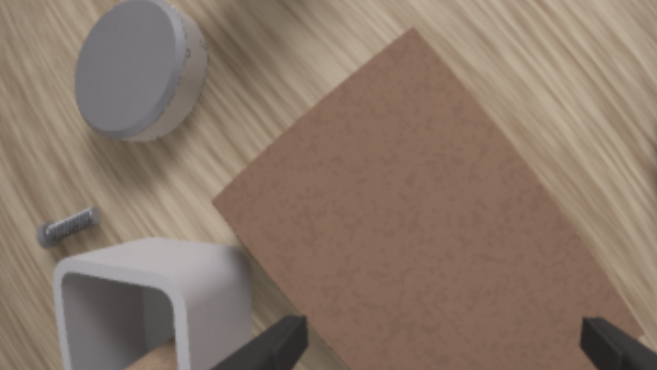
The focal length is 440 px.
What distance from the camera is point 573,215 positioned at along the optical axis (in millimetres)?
214

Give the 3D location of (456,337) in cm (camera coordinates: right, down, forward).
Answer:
(5.8, 7.0, 18.9)

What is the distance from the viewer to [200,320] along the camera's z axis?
189mm

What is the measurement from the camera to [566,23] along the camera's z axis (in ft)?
0.70

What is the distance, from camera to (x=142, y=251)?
0.725ft

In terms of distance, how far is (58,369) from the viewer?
294mm

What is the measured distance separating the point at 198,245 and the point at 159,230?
3.7 cm

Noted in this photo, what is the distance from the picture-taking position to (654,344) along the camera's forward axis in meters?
0.20

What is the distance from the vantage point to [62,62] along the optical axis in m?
0.28

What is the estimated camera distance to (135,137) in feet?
0.79

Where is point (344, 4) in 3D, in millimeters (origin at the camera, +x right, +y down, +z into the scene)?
(6, -103, 240)
